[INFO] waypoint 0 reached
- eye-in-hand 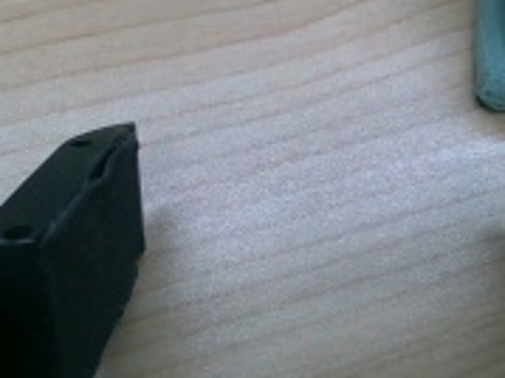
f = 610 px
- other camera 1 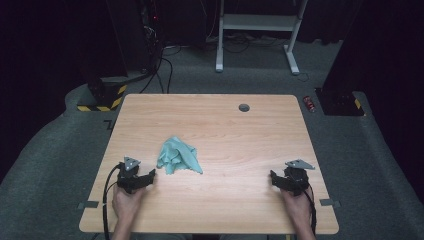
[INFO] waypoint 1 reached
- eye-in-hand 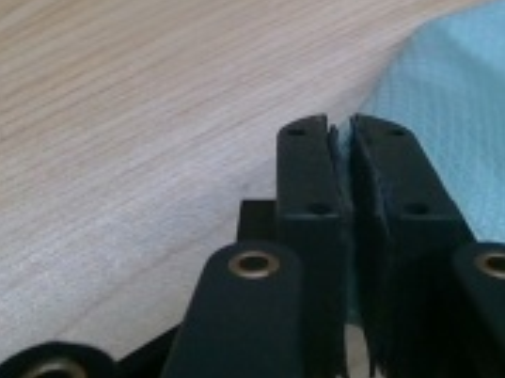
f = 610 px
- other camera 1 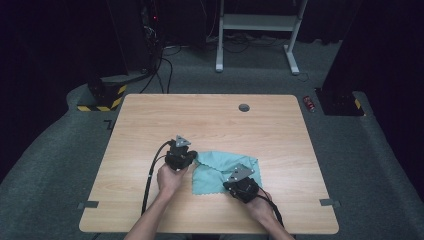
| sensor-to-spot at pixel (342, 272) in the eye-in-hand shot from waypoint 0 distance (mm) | 104 |
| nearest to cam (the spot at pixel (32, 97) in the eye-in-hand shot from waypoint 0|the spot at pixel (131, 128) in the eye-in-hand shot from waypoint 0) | spot at pixel (131, 128) in the eye-in-hand shot from waypoint 0 |
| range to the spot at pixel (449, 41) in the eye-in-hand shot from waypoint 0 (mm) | 124 |
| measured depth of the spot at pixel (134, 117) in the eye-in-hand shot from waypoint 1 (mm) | 157 |
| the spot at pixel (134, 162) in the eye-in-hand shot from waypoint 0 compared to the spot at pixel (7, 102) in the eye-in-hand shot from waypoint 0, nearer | spot at pixel (134, 162) in the eye-in-hand shot from waypoint 0 |
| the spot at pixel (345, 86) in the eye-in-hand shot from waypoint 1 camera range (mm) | 164 |
